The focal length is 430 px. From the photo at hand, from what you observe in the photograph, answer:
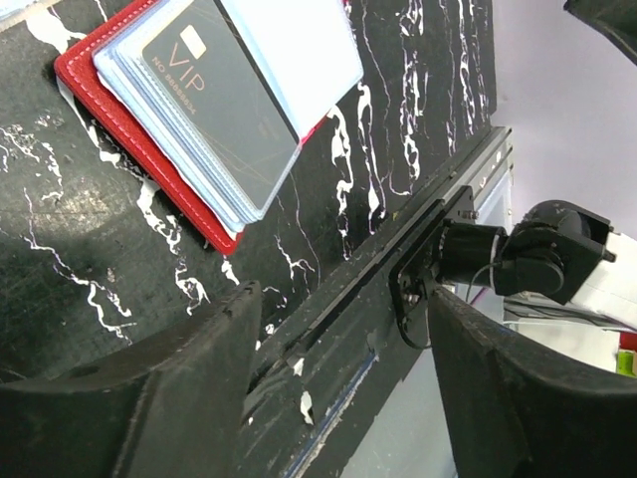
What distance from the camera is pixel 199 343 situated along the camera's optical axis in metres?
0.095

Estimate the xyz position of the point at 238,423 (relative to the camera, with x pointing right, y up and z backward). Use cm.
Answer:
(-2.3, -5.4, -12.6)

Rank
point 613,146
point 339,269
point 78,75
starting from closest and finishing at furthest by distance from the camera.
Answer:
point 78,75 → point 339,269 → point 613,146

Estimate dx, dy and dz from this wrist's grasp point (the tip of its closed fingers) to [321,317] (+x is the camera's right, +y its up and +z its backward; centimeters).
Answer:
(-0.5, -3.5, -15.2)

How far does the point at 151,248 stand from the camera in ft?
0.624

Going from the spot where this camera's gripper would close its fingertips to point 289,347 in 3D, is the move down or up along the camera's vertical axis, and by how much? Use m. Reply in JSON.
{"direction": "down", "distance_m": 0.050}

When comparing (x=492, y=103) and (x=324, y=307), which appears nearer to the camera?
(x=324, y=307)

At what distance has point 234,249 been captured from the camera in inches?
8.95

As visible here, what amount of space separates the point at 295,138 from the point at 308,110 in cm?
2.2

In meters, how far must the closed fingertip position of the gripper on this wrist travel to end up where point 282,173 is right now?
0.099

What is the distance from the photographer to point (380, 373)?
0.373m

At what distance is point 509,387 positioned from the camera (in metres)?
0.075

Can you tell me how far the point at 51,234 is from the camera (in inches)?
6.26

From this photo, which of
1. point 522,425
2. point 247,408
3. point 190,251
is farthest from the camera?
point 247,408

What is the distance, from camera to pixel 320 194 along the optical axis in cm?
28.2

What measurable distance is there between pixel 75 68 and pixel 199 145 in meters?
0.049

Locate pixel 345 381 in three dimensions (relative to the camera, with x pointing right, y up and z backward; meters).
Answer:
(0.022, -0.111, -0.334)

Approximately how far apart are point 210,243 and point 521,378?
171 millimetres

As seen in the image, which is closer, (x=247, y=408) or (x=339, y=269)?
(x=247, y=408)

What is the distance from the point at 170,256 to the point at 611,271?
32.9 centimetres

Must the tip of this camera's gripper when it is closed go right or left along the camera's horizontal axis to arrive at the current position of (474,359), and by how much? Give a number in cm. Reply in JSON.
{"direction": "right", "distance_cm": 2.7}

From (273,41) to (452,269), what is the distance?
0.281 m

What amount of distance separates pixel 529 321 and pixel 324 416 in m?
0.534

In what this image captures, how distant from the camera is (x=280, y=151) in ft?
0.742

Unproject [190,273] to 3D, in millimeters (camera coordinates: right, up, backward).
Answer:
(-60, -16, -208)

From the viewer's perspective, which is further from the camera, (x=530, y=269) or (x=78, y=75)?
(x=530, y=269)

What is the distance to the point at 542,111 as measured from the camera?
58.0cm
